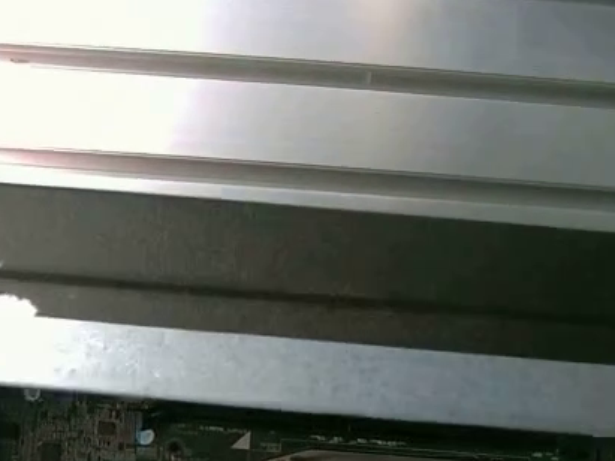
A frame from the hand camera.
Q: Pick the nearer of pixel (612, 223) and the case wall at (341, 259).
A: The case wall at (341, 259)
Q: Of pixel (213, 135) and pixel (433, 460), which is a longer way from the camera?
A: Pixel (213, 135)
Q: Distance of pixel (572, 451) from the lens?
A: 19.3 cm
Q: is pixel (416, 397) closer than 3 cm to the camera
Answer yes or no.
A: No
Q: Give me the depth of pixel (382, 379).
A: 5.3 cm
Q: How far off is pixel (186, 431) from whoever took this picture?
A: 20.2 cm
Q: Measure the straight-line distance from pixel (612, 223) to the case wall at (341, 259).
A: 20.3 cm
